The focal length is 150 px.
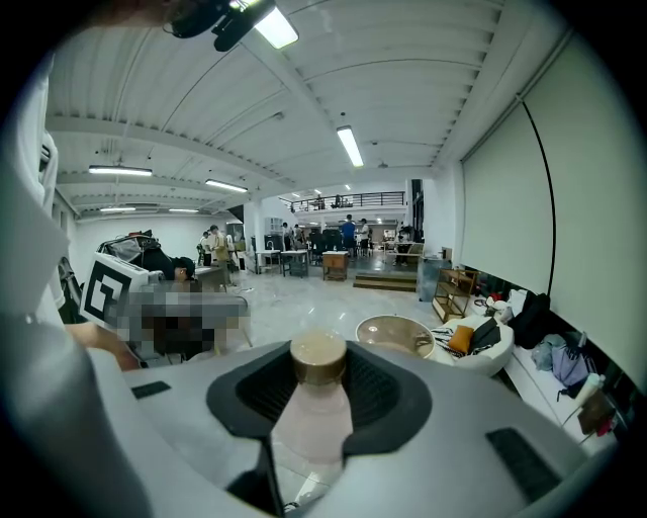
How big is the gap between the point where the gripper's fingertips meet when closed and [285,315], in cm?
232.4

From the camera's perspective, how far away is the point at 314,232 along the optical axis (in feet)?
15.06

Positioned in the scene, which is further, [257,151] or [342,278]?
[342,278]

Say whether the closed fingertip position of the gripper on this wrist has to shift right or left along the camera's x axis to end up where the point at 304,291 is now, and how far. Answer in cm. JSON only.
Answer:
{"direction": "left", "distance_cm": 40.9}

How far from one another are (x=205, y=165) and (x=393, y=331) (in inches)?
165.02

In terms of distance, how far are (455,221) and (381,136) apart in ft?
6.14

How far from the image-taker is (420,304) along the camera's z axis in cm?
239.6

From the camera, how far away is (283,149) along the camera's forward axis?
236.0cm

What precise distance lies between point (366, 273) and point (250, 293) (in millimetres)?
2749

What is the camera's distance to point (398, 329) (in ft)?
3.99

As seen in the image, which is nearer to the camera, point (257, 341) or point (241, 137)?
point (257, 341)

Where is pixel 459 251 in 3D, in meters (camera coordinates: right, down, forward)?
(2.310, -0.212, 2.099)

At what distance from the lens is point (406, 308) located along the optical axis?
2.31 metres

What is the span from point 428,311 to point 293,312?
2.16 meters

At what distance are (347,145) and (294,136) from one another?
892mm

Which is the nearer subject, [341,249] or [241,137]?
[241,137]

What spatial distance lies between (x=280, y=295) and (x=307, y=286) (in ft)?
2.53

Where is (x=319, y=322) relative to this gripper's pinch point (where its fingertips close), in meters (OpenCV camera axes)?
(-0.050, 0.756, 1.927)

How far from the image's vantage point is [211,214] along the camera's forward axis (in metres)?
5.00

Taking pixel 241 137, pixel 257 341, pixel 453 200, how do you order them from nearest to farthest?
pixel 257 341 < pixel 241 137 < pixel 453 200

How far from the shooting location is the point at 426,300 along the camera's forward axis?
2.43 meters

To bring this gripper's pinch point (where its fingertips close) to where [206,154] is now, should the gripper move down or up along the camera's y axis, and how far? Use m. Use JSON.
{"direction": "up", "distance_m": 1.838}

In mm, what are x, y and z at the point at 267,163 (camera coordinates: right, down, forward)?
(-1216, -2155, 2820)

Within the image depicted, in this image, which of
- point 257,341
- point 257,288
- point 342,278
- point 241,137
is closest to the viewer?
point 257,341

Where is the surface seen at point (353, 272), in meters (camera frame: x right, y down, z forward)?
(0.779, 0.238, 4.018)

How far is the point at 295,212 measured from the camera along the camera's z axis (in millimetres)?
5746

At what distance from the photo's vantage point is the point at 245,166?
255.9 centimetres
